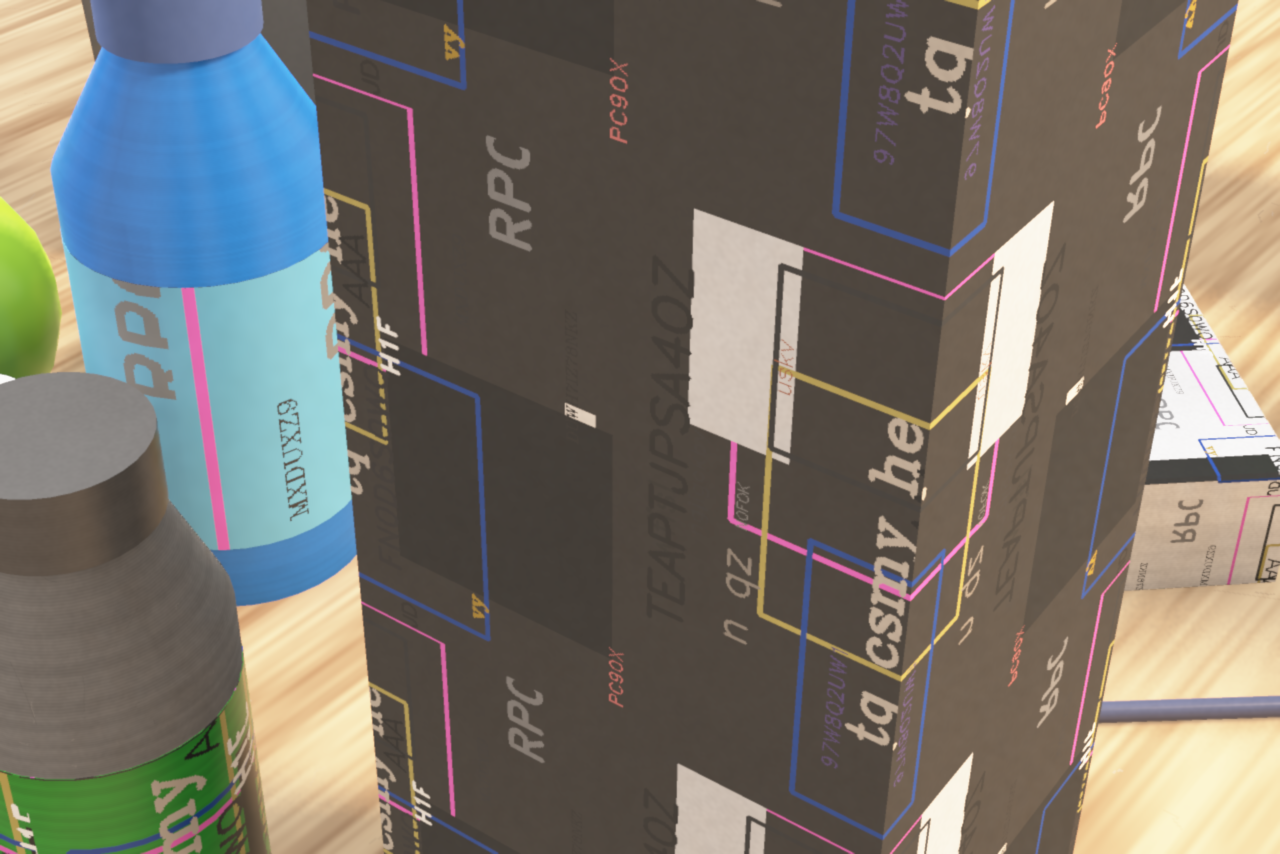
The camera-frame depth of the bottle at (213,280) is thirty-seven centimetres.
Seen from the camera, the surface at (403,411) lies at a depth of twenty-four centimetres.
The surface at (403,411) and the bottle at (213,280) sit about fourteen centimetres from each other.
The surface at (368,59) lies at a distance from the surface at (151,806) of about thirteen centimetres.
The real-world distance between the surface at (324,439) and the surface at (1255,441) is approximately nineteen centimetres.
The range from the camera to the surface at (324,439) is forty centimetres.
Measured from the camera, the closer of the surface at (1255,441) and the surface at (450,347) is the surface at (450,347).
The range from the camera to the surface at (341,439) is forty-one centimetres.
